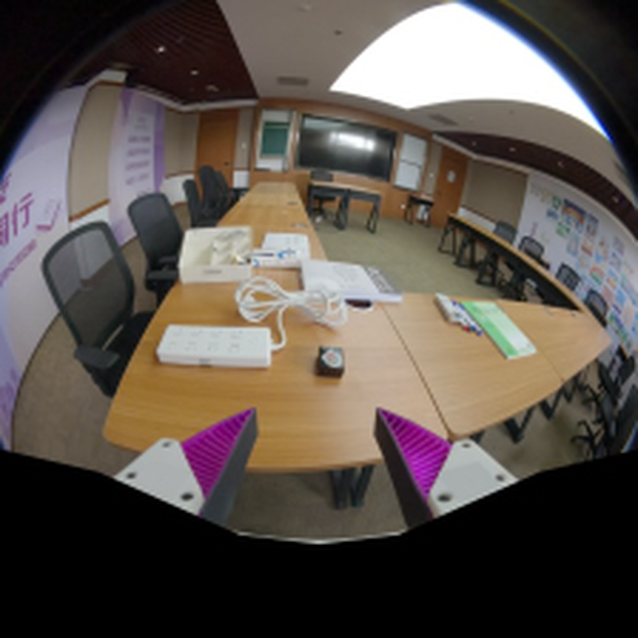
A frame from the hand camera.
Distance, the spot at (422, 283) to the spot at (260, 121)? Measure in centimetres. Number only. 478.3
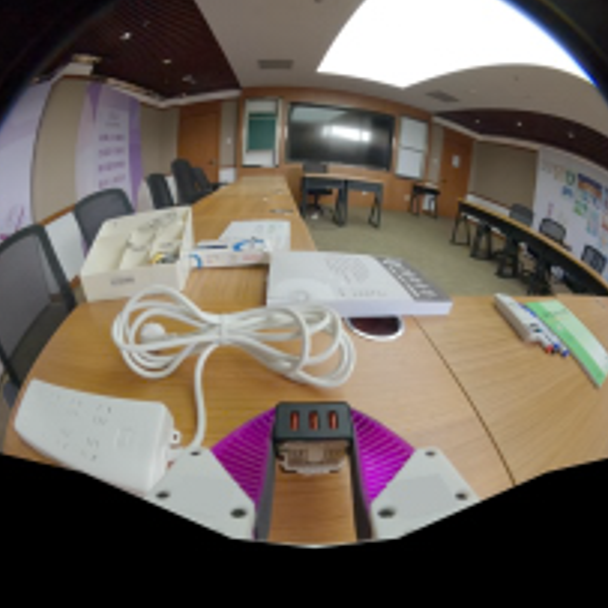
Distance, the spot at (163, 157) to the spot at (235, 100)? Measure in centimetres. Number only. 190.4
